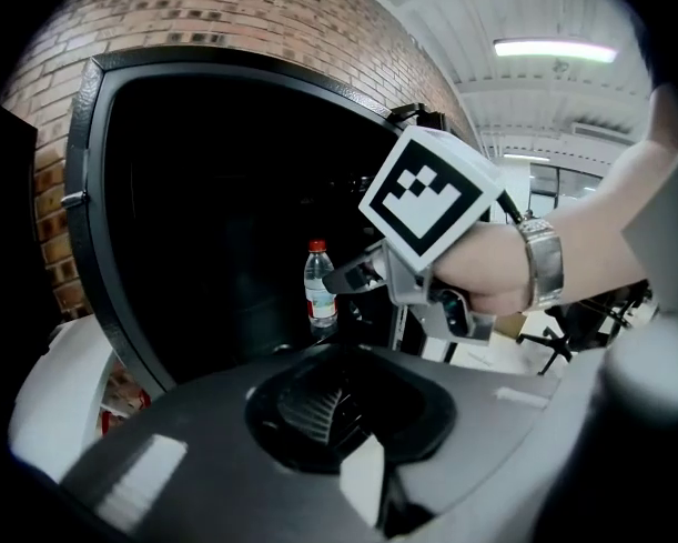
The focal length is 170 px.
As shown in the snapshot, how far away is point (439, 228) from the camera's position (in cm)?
9.6

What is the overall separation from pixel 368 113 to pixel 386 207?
148 mm

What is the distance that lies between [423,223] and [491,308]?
101mm

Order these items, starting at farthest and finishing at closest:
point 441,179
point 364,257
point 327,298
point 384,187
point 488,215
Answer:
point 488,215, point 327,298, point 364,257, point 384,187, point 441,179

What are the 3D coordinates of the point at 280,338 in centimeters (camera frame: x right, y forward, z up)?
(-18.9, 50.9, -21.5)

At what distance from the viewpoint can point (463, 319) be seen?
0.13 metres

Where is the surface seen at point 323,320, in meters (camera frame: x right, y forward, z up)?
(-0.031, 0.326, -0.097)

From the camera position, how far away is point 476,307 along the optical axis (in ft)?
0.40

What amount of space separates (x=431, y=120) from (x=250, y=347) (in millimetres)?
660

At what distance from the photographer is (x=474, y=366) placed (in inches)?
32.02

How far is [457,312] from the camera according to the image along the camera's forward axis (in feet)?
0.43

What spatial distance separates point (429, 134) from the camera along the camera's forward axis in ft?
0.26

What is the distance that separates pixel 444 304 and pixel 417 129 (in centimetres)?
13.8

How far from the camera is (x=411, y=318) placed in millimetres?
283

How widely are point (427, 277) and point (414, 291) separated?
0.01 metres

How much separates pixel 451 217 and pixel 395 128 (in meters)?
0.19

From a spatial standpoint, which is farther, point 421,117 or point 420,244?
point 421,117

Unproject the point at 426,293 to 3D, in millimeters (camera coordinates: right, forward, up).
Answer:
(65, 116, -17)

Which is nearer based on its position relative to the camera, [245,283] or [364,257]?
[364,257]

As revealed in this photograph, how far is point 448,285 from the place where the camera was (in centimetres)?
12.7

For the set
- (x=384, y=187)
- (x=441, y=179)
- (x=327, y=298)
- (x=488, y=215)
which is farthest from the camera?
(x=488, y=215)

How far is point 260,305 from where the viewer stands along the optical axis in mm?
448

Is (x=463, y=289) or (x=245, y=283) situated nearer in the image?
(x=463, y=289)
